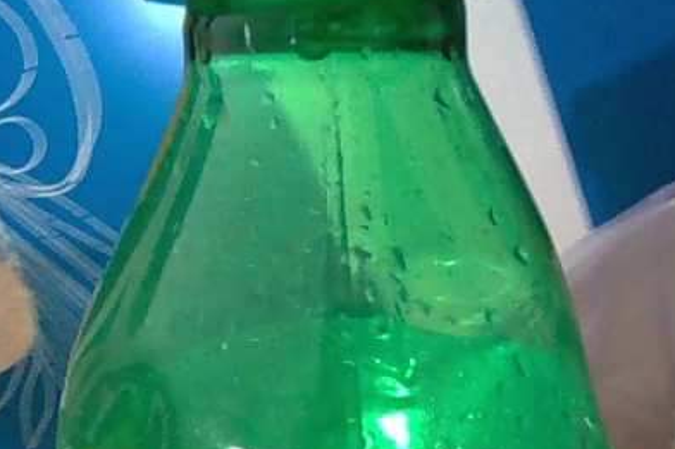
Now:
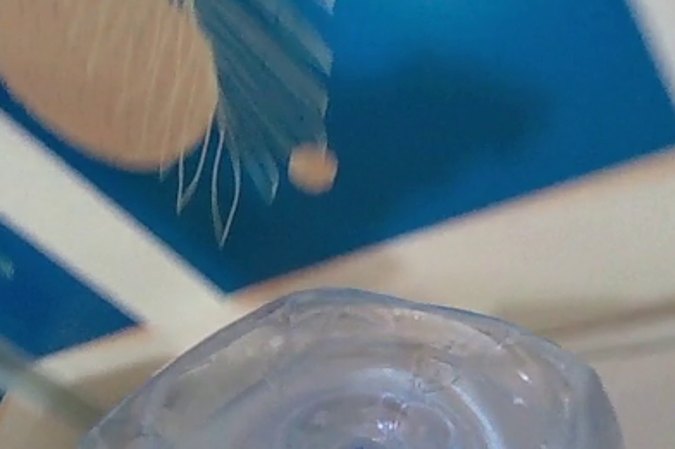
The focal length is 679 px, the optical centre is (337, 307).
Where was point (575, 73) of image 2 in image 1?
hidden
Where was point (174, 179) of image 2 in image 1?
out of view
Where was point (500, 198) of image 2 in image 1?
hidden
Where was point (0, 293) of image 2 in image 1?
out of view
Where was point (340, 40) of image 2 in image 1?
hidden
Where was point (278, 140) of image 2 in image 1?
hidden
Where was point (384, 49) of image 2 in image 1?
hidden
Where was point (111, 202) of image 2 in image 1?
out of view
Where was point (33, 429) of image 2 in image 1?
out of view
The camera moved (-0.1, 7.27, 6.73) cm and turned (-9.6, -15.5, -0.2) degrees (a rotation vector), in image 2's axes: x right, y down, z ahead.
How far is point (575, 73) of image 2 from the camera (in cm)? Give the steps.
Same point in image 1: hidden, so can't triangulate
Depth ≈ 36.5 cm
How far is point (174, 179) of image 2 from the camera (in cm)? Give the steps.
Same point in image 1: out of view, so can't triangulate
Depth ≈ 51.8 cm
